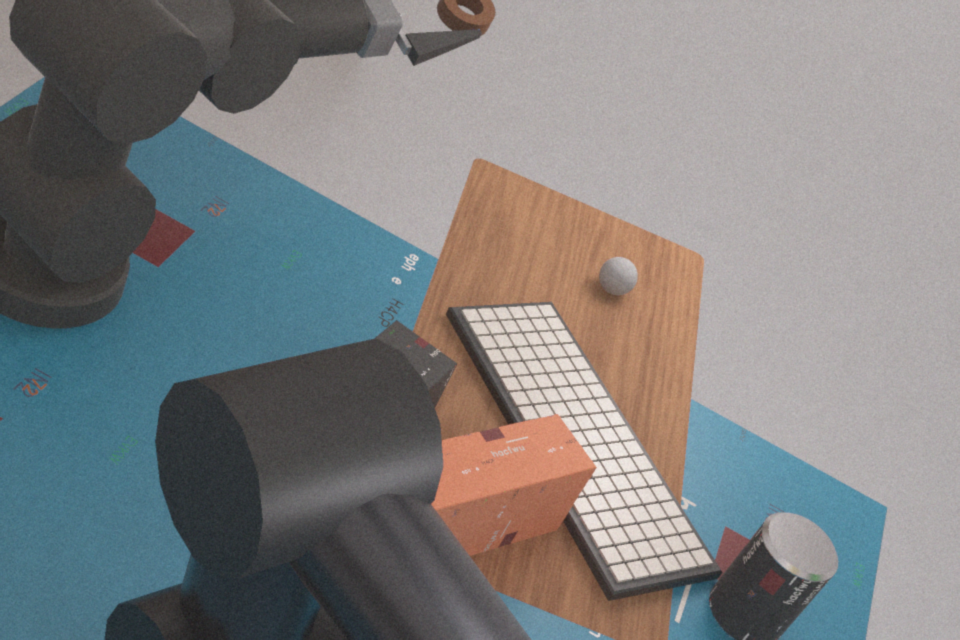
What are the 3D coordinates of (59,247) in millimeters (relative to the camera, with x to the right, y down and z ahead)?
(-348, -60, 1178)

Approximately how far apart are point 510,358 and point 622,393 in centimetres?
13.4

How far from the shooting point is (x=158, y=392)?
1242mm

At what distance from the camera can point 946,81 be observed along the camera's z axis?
4094 mm

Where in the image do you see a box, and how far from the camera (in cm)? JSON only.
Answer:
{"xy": [510, 482], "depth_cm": 118.9}

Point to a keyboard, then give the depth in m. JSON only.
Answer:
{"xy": [626, 483], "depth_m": 1.354}

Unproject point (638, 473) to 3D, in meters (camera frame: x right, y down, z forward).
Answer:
(0.152, 0.148, 1.370)

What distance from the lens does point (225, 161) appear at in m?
1.513

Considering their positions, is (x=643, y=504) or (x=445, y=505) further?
(x=643, y=504)

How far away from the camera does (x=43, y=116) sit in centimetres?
115.5

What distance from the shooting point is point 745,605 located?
49.41 inches

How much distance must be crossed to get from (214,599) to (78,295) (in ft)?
1.649

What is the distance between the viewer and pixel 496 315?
1.467 metres

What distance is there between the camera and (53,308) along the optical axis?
1229 millimetres

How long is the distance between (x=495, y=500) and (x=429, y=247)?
147.5 centimetres

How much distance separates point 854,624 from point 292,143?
1.647m

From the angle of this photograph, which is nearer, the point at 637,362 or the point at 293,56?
the point at 293,56

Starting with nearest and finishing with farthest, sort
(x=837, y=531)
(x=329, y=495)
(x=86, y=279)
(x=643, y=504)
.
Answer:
(x=329, y=495), (x=86, y=279), (x=643, y=504), (x=837, y=531)

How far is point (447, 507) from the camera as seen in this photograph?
1.144 metres
